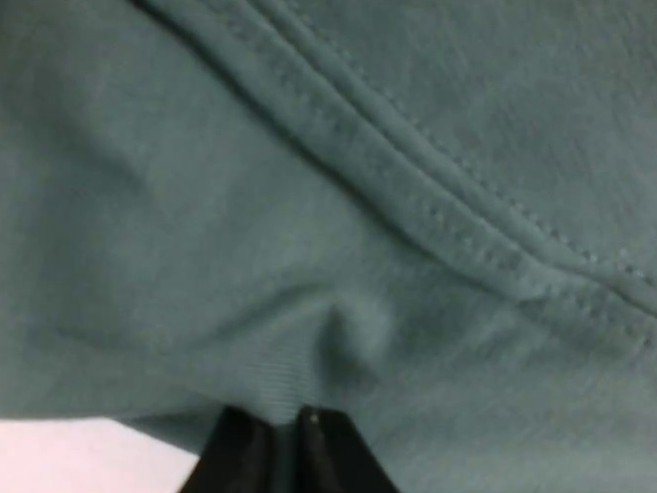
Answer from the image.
Q1. Under 20 cm from the camera, the surface at (307,238)?
A) Yes
B) No
A1. A

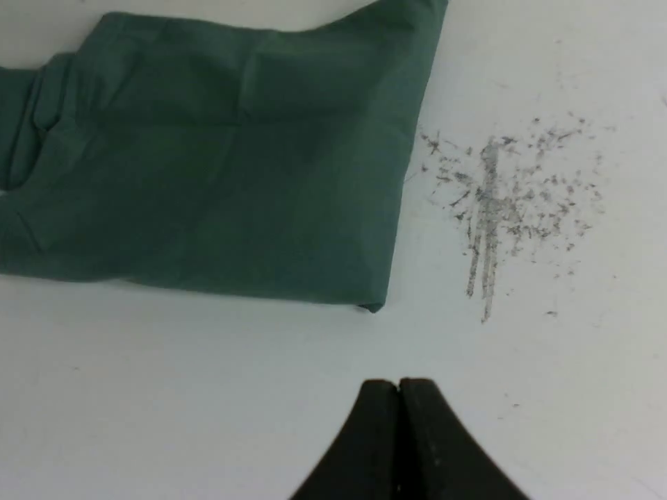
Q2. Under 20 cm from the camera, the surface at (49,260)?
A) No
B) Yes
A2. A

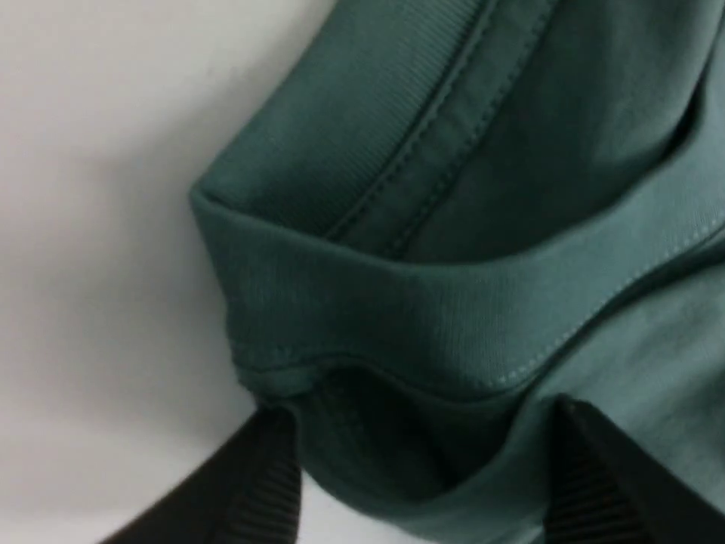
Q3. Under 6 cm from the camera, the surface at (387,436)?
A) No
B) Yes
A3. A

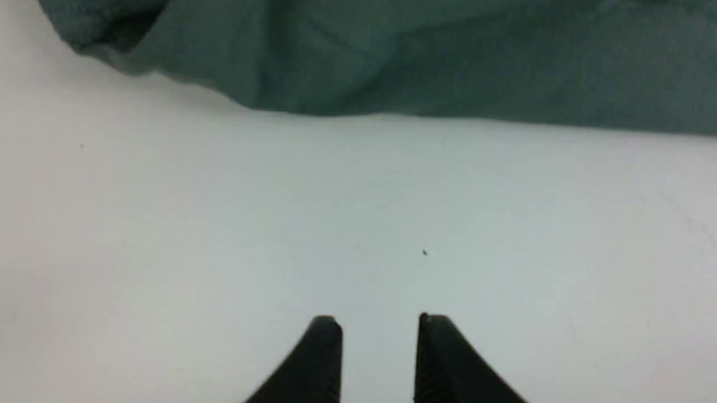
Q4. Under 50 cm from the camera, the surface at (244,297)?
A) No
B) Yes
A4. B

